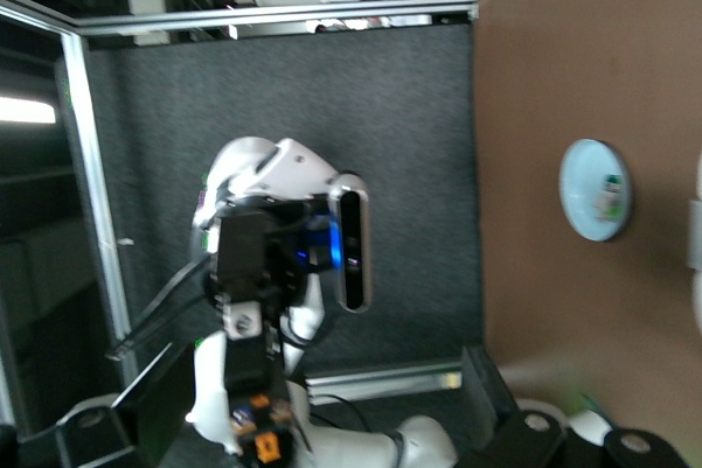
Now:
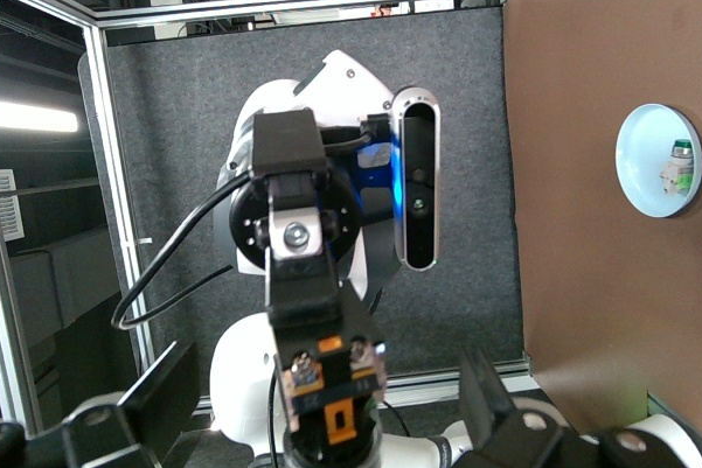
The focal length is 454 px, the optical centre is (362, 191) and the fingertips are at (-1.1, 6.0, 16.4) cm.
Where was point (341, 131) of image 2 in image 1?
[292, 205]
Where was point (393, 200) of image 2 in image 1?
[332, 260]
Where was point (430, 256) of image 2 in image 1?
[361, 301]
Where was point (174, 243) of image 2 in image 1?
[163, 301]
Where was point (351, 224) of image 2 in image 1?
[297, 283]
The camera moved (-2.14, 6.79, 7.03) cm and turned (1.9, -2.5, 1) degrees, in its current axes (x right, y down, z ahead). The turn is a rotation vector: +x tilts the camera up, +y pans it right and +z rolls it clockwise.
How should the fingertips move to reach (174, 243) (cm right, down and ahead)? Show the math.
In image 1: (163, 301)
Lens distortion: small
With the camera's turn undone = (163, 301) rotated by (-1.9, 2.5, -1) degrees = (187, 318)
Parallax in y = 318 − 243 = 75 px
Pixels from centre = 318 − 191 = 127 px
Depth = (focal length × move down − pixels from centre × move ahead) ÷ parallax = (454 × 6.79 − 127 × 7.03) ÷ 75 = (3082.66 − 892.81) ÷ 75 = 2189.85 ÷ 75 = 29.2 cm
Right of the camera = (x − centre x) × depth ÷ focal length = (174 − 362) × 29.2 ÷ 454 = -12.1 cm
Down from the camera = (y − centre y) × depth ÷ focal length = (243 − 191) × 29.2 ÷ 454 = 3.3 cm
Offset = (right, down, depth) − fingertips = (-12.1, 3.3, 29.2) − (-1.1, 6.0, 16.4) = (-11.0, -2.7, 12.8) cm
Would the fingertips close on that exact spot? no
